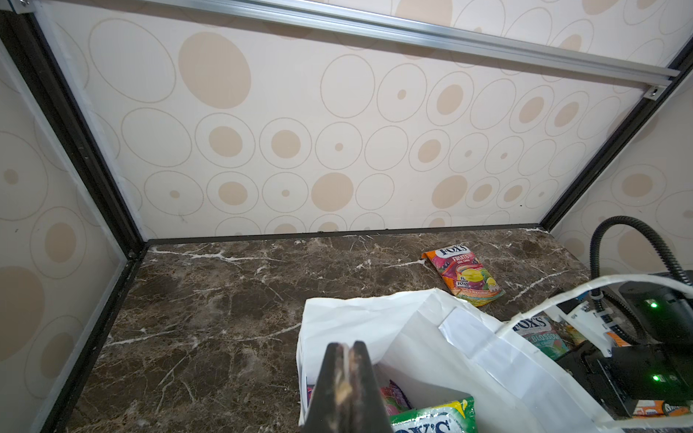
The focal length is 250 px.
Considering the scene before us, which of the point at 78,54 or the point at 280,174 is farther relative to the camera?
the point at 280,174

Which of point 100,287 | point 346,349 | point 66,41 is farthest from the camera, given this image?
point 100,287

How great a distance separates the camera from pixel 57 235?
37.6cm

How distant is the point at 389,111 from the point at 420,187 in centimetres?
22.5

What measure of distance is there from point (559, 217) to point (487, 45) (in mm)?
660

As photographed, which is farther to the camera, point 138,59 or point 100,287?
point 100,287

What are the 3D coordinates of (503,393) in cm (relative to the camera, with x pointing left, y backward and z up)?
(-14.3, -22.6, -15.1)

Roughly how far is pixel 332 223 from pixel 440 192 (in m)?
0.31

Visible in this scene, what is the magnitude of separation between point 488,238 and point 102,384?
0.86 m

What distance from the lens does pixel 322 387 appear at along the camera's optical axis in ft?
0.24

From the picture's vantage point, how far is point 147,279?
1.525 feet

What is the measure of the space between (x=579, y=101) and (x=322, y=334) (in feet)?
2.54

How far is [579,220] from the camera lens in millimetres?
781

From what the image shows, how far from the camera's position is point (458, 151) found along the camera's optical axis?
61.0 centimetres

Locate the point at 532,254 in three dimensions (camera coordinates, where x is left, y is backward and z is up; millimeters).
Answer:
(-530, -705, -100)

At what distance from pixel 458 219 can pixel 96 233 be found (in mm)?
869

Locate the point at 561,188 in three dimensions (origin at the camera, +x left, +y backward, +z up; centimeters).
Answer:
(-68.0, -78.1, 8.3)

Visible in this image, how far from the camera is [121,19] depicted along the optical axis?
0.33 meters

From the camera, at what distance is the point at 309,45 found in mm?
401

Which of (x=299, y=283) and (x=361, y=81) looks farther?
(x=299, y=283)

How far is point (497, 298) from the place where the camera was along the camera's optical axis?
0.56m

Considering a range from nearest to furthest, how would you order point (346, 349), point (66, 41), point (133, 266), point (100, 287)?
1. point (346, 349)
2. point (66, 41)
3. point (100, 287)
4. point (133, 266)

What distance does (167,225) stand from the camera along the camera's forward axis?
546 millimetres
